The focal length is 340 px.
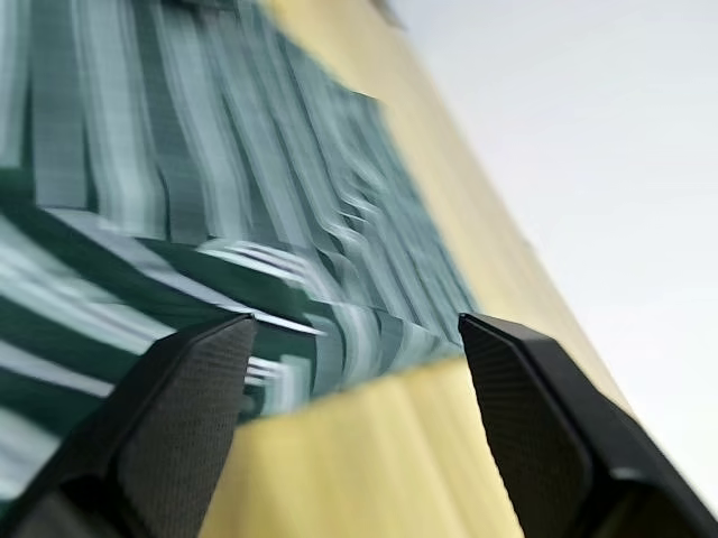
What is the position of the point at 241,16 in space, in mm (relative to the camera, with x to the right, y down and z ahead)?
(-92, -215, 266)

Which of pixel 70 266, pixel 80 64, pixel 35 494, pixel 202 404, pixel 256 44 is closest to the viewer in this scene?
pixel 35 494

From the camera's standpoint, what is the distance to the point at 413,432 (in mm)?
173

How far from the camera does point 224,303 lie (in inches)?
5.25

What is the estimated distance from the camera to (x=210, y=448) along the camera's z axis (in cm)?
7.5

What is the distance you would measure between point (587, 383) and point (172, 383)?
74 millimetres

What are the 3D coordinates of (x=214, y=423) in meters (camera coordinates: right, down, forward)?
(-0.033, 0.030, 0.078)

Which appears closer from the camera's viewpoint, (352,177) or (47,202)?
(47,202)

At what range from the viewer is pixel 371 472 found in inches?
5.70

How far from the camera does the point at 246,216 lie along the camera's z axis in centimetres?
16.2

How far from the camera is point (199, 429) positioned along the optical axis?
0.231 ft

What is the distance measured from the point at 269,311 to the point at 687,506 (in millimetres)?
130

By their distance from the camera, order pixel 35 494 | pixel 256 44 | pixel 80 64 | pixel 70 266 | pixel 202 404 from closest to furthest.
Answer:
1. pixel 35 494
2. pixel 202 404
3. pixel 70 266
4. pixel 80 64
5. pixel 256 44

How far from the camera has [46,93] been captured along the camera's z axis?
0.411ft

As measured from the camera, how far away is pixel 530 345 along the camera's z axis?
0.070 meters

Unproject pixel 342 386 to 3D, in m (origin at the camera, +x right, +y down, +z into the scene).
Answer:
(-0.008, 0.044, 0.155)

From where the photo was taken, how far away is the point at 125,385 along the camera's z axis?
6.1 centimetres

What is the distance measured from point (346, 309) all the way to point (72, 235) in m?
0.110

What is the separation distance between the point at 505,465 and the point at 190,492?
0.067 m

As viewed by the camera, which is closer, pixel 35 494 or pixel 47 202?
pixel 35 494

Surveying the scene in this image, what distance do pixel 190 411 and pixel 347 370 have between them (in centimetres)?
9.8

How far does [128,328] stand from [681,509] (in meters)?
0.136

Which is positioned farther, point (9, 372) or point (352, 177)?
point (352, 177)
